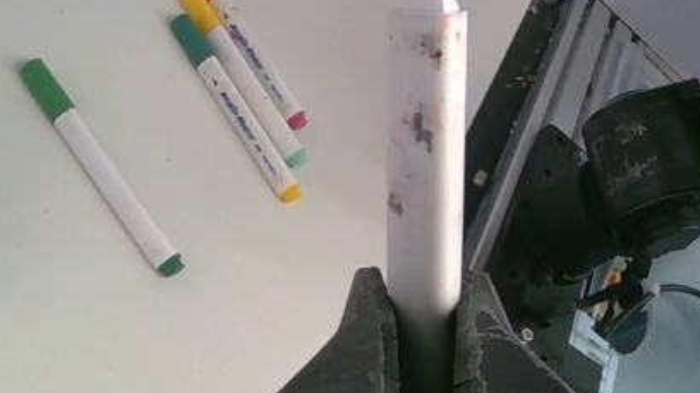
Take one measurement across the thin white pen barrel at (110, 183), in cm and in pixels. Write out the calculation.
Actual span ≈ 8.5 cm
Endpoints: (62, 115), (166, 261)
Apparent span = √((166 − 62)² + (261 − 115)²) = 179 px
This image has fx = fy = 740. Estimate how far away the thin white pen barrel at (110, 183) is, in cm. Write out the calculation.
Distance from the camera = focal length × actual span ÷ apparent span = 740 × 8.5 ÷ 179 = 35.1 cm
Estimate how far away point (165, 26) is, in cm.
41.3
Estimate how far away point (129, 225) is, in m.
0.347
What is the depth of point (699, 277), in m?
0.617
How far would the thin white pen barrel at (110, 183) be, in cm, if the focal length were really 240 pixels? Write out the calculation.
Distance from the camera = focal length × actual span ÷ apparent span = 240 × 8.5 ÷ 179 = 11.4 cm
